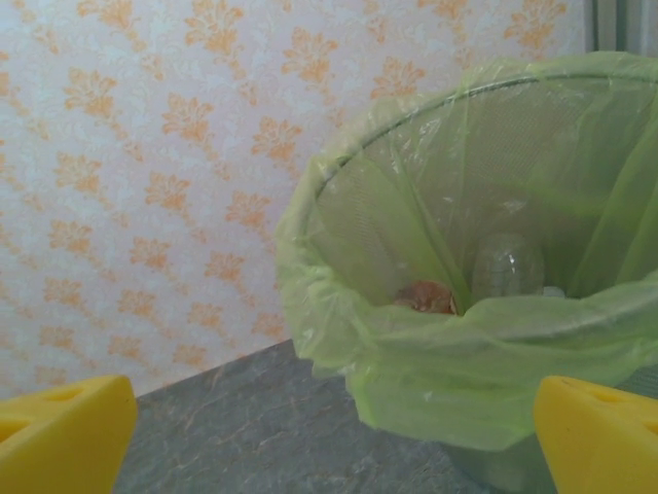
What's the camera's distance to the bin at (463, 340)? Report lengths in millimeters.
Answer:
roughly 166 mm
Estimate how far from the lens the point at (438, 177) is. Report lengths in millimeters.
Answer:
roughly 378 mm
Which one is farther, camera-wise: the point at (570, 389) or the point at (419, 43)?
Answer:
the point at (419, 43)
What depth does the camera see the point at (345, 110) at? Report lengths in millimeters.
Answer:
roughly 429 mm
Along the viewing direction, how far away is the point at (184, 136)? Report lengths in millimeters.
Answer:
roughly 431 mm
